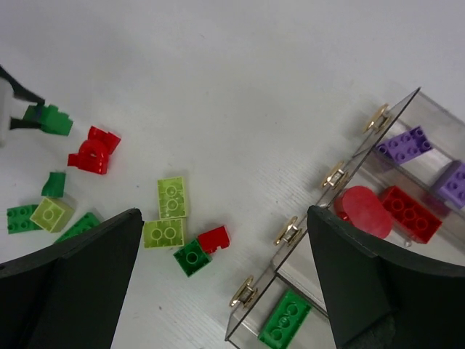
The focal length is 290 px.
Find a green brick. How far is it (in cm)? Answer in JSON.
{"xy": [286, 319], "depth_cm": 31.8}
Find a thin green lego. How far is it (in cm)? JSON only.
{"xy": [167, 233], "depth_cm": 33.1}
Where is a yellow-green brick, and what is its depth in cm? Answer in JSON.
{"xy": [52, 214], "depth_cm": 33.8}
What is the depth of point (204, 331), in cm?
33.1
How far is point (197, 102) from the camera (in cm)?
36.9
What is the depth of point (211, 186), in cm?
35.4
